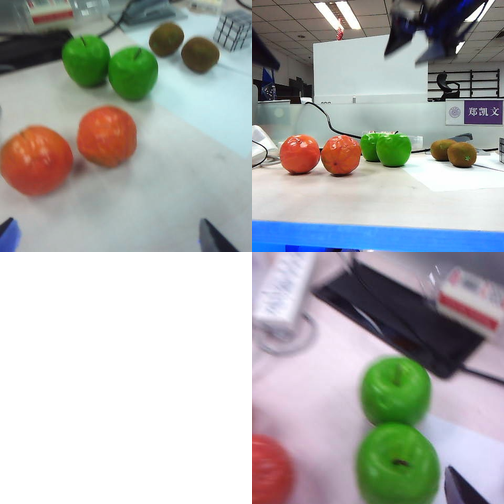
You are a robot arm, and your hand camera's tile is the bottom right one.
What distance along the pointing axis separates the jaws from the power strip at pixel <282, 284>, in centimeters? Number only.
37.7
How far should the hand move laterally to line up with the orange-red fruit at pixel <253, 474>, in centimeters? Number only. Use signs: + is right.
-8.0
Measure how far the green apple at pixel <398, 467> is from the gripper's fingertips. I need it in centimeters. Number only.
17.4
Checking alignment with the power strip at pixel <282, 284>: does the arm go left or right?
left
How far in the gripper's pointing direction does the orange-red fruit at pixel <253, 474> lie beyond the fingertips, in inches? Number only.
4.0
